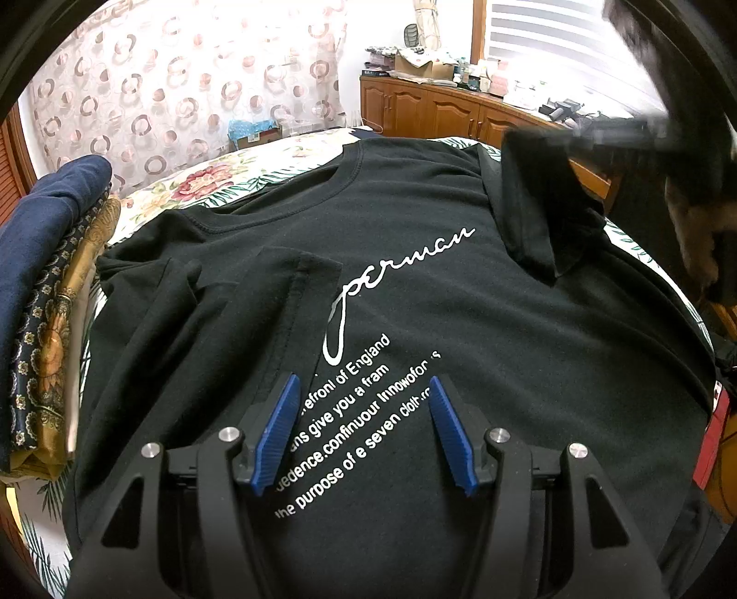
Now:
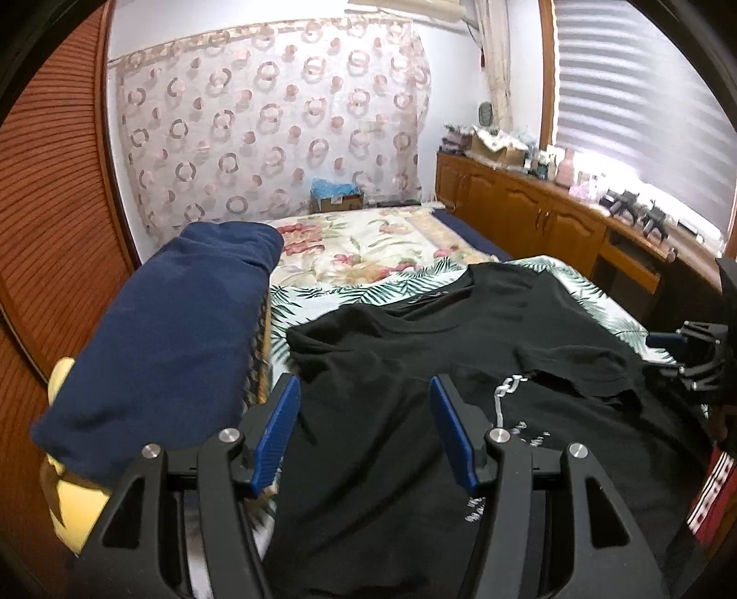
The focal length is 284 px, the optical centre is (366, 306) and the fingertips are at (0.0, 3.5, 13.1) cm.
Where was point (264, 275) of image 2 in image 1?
[69, 204]
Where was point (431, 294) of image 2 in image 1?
[284, 181]
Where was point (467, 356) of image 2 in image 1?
[310, 243]
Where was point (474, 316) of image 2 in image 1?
[331, 195]
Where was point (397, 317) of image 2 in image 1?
[227, 214]
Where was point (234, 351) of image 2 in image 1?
[7, 288]
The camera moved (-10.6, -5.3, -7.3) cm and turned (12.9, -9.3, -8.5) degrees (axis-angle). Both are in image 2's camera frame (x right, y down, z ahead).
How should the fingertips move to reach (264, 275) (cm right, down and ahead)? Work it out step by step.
Match in image 1: (69, 204)
Lens distortion: too large to triangulate
Depth: about 24.3 cm
Right of the camera: about -9.2 cm
Down from the camera: about -2.8 cm
Offset = (right, down, depth) - fingertips = (-9.2, -2.8, 24.3) - (0.0, 3.5, 13.1) = (-9.2, -6.3, 11.2) cm
Would closing now pinch that exact spot? no
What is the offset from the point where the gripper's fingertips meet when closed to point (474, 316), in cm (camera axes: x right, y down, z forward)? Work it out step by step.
Match in image 1: (331, 195)
Lens distortion: too large to triangulate
Depth: about 31.9 cm
Right of the camera: about 12.7 cm
Down from the camera: about 1.2 cm
Offset = (right, down, depth) - fingertips = (12.7, 1.2, 31.9) - (0.0, 3.5, 13.1) = (12.7, -2.3, 18.8) cm
Would closing now pinch that exact spot? no
